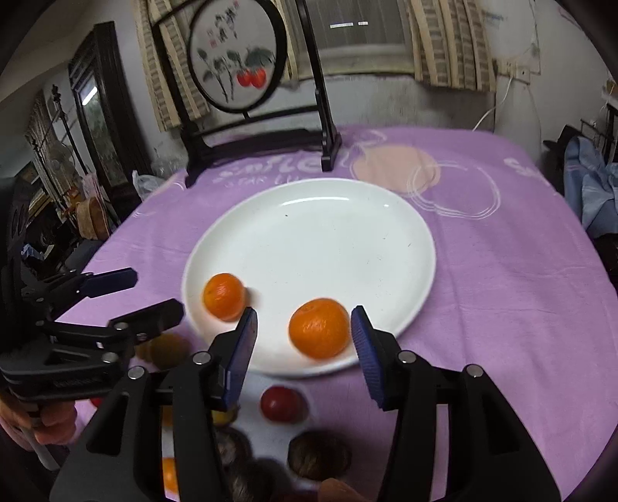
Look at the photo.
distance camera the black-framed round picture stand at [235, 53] 32.1 cm, roughly.
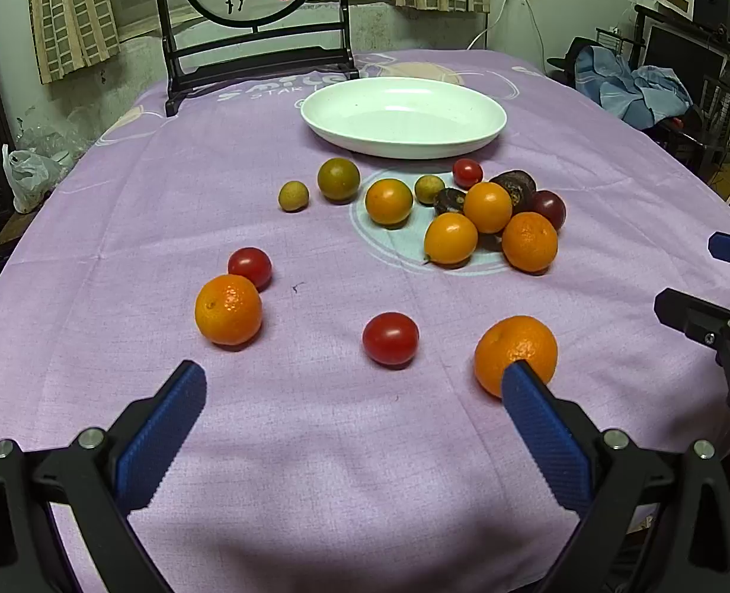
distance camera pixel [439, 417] 17.5 cm, roughly.
